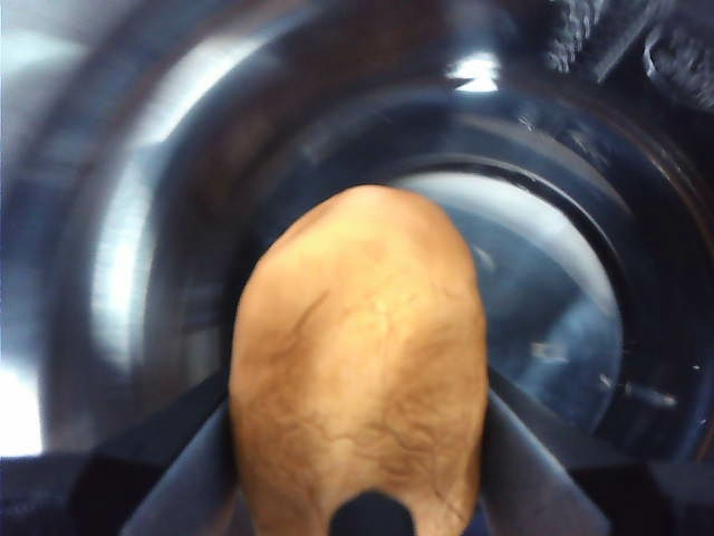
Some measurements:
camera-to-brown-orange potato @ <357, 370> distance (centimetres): 8.4
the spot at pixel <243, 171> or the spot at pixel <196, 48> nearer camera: spot at pixel <196, 48>
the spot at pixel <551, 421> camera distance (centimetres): 9.6
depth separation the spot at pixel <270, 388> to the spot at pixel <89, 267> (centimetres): 5.0
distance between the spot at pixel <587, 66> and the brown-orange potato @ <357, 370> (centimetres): 12.3
